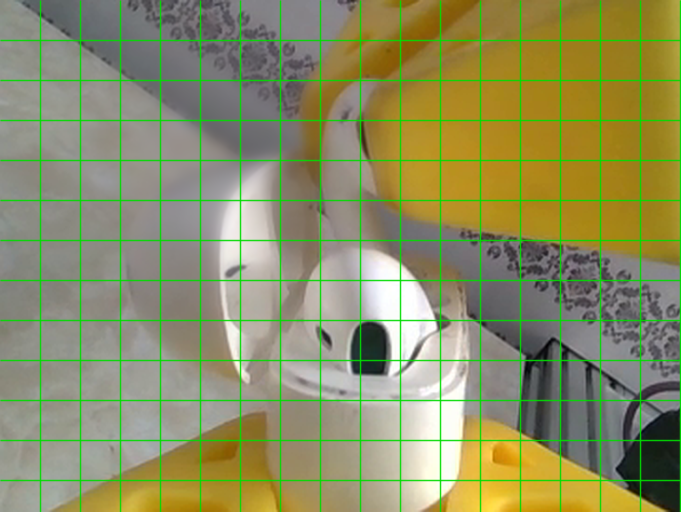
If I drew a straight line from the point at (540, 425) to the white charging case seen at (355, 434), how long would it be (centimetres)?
approximately 61 cm
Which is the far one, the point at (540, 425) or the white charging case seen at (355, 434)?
the point at (540, 425)
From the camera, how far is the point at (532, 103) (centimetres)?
approximately 8 cm
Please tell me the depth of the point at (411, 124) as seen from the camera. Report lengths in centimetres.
approximately 8 cm
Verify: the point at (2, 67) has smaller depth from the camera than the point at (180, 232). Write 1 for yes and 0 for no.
0
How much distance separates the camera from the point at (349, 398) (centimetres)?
approximately 7 cm
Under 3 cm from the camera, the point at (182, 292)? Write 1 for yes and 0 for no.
0
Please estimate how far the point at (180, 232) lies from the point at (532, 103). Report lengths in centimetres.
approximately 4 cm
